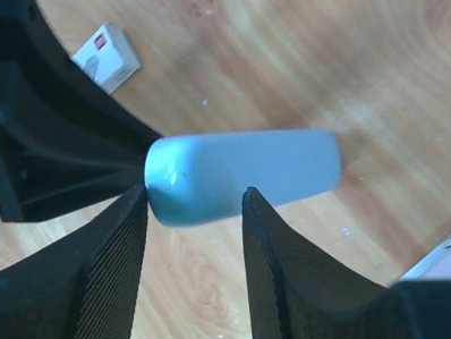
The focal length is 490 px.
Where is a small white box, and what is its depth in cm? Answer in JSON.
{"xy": [105, 57], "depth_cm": 29.5}
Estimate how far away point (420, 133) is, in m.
0.22
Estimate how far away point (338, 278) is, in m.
0.08
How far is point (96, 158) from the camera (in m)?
0.20
